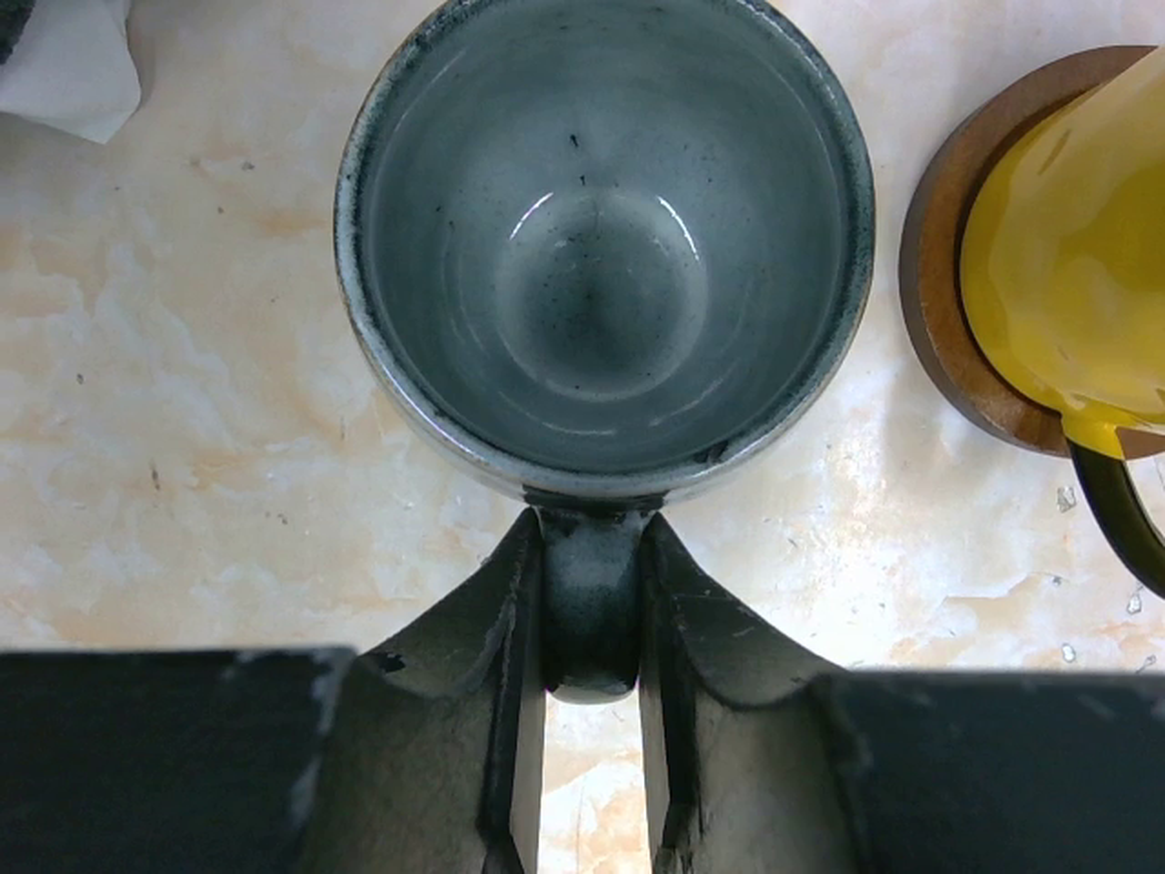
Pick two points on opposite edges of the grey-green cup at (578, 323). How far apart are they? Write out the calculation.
Actual span: about 7.6 cm
Endpoints: (408, 418), (866, 164)
Apparent span = sqrt((866 - 408)^2 + (418 - 164)^2) = 524 px
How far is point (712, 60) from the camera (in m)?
0.111
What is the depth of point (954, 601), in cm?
20.9
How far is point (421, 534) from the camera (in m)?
0.204
